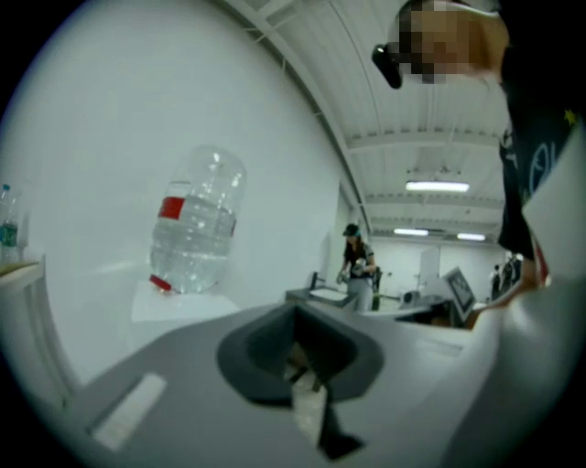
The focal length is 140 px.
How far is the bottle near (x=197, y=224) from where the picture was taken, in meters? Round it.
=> The bottle near (x=197, y=224) is at a depth of 0.32m.
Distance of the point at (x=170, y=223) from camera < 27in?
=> Yes
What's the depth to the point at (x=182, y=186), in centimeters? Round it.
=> Measured from the camera, the point at (x=182, y=186) is 30cm away.
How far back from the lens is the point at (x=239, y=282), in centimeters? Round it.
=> Along the camera's viewing axis, the point at (x=239, y=282) is 74cm out.
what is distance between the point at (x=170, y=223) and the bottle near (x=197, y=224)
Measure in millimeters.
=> The distance from the point at (x=170, y=223) to the bottle near (x=197, y=224) is 68mm.
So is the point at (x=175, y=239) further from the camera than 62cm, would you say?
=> No
